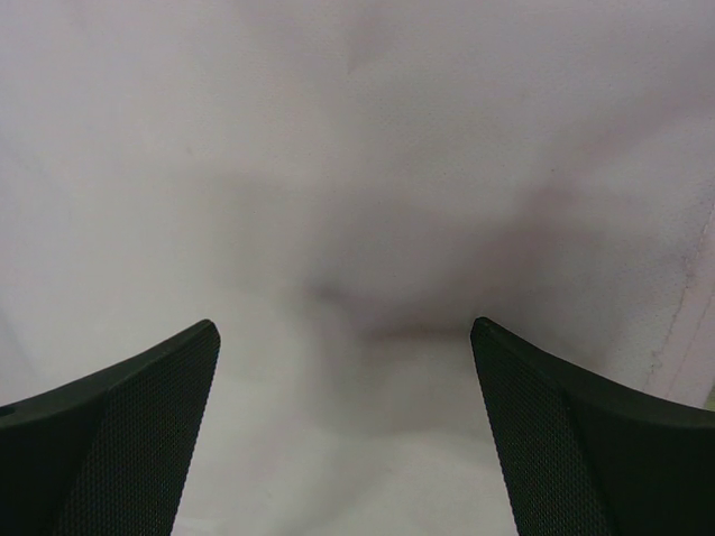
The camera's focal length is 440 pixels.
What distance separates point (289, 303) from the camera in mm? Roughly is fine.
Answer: 177 mm
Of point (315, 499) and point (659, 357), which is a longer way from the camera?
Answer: point (315, 499)
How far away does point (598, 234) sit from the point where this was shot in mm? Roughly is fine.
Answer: 127 mm
